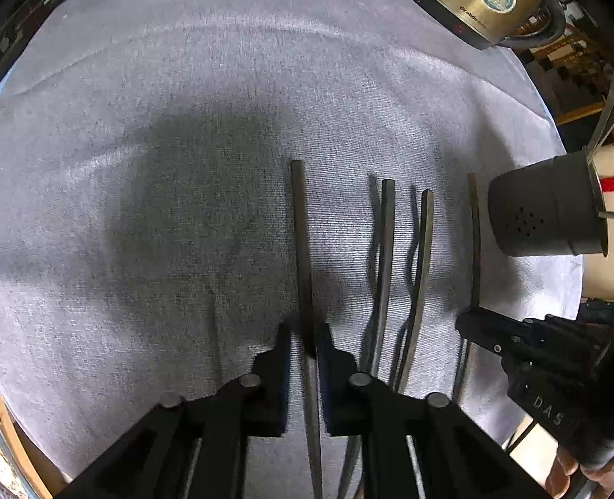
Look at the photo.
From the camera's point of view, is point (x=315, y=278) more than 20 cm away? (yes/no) no
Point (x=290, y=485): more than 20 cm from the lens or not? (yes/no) no
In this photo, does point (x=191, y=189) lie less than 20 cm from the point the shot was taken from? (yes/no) yes
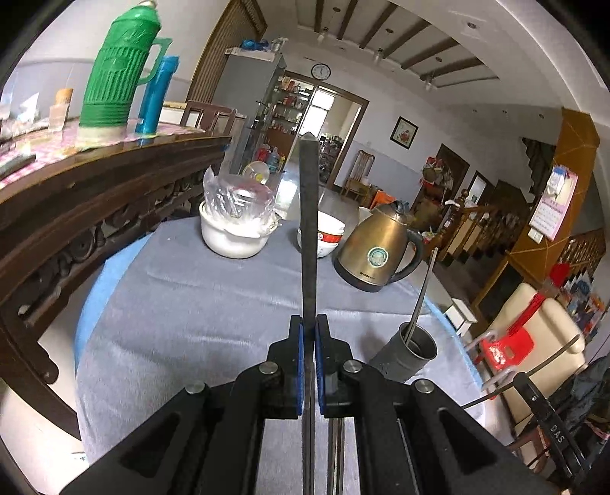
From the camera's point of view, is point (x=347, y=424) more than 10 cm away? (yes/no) yes
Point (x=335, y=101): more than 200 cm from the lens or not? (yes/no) yes
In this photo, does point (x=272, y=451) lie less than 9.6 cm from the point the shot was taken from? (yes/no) no
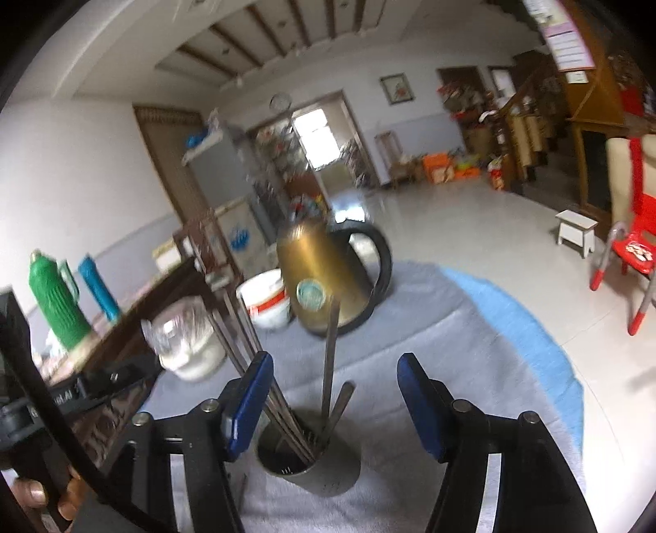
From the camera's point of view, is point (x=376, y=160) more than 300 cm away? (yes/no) yes
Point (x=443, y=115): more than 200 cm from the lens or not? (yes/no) yes
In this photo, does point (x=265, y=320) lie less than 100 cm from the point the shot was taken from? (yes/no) yes
